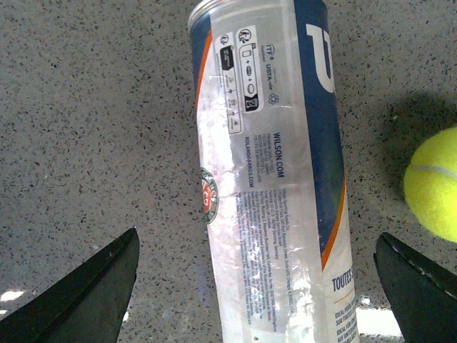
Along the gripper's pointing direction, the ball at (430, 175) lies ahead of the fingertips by 54 mm.
